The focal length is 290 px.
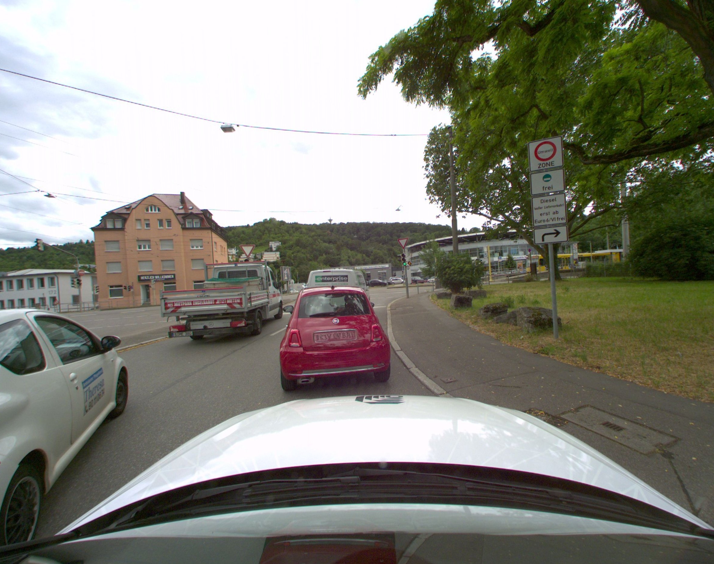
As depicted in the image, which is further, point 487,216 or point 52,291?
point 52,291

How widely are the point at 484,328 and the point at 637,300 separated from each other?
612cm

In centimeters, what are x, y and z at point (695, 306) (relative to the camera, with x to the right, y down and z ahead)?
(891, 63, 713)

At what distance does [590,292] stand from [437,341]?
34.9 ft

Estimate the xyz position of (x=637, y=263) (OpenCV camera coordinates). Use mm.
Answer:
(20770, -1373, 20364)

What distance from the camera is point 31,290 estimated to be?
53552mm

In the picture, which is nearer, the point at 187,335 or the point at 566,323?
the point at 566,323

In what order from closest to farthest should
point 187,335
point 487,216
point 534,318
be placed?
point 534,318 < point 187,335 < point 487,216

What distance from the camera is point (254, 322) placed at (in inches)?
341

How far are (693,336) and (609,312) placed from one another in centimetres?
290

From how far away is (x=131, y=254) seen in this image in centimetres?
4644

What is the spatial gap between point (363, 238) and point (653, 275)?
88.8ft

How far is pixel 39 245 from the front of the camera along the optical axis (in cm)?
2505

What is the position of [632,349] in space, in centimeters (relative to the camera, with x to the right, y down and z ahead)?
(442, 107, 440)

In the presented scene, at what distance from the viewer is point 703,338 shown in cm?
455

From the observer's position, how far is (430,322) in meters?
9.03

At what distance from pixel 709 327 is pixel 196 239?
2159 inches

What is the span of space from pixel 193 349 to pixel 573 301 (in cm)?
1257

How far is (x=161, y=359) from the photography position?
23.2 ft

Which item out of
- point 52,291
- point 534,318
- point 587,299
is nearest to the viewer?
point 534,318

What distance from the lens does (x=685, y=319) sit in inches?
227

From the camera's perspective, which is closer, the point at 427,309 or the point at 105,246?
the point at 427,309

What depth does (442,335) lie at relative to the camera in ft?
23.7
